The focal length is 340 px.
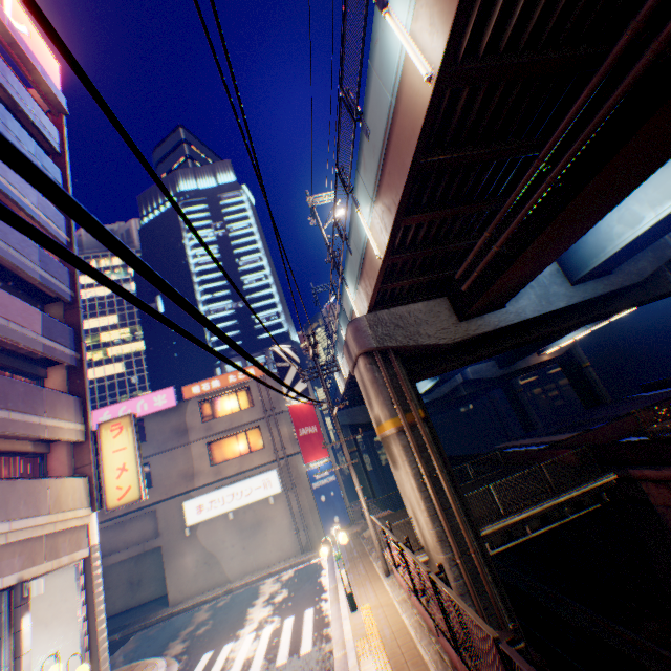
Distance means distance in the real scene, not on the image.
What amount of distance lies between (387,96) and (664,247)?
1641 centimetres

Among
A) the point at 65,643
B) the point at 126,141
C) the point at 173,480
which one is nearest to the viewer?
the point at 126,141

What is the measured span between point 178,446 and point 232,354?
32328mm

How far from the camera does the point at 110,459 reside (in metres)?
13.0

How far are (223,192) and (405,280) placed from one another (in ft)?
213

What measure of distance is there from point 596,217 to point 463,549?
430 inches

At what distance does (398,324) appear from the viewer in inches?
532

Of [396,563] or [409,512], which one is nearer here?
[396,563]

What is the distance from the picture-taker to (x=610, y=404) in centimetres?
3609

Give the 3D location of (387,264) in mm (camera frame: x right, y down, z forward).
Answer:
(1758, -2398, 11367)

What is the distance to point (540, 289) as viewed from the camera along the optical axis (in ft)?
47.1

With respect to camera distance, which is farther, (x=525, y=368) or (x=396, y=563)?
(x=525, y=368)

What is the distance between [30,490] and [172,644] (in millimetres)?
9438

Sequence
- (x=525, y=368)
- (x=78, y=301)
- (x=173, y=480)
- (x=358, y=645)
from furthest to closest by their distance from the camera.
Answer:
(x=525, y=368), (x=173, y=480), (x=78, y=301), (x=358, y=645)

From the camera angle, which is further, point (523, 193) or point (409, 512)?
point (409, 512)

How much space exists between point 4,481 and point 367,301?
12353 millimetres

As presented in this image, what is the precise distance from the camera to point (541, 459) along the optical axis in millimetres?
19359

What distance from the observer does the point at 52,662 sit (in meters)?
10.8

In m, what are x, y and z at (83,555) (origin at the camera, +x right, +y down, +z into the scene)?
(-8.72, 7.60, 11.60)

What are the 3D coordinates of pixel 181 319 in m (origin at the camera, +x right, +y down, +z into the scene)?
(-25.74, -2.72, 56.22)

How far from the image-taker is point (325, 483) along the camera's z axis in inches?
929

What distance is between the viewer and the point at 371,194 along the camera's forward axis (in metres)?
9.38

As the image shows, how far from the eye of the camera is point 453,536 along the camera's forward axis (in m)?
11.1
